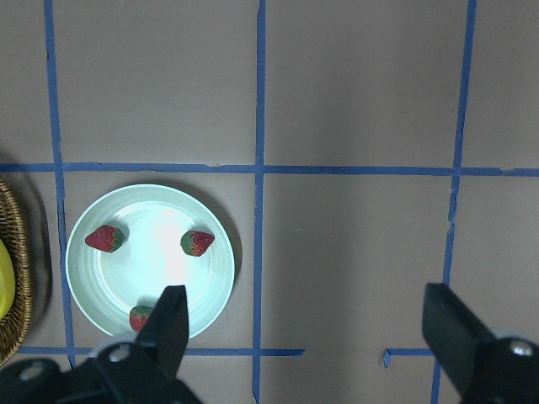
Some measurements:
the mint-green plate near <109, 282> offset from gripper (L/R) (mm): 223 left
camera-to-mint-green plate near <109, 282> distance (mm): 484
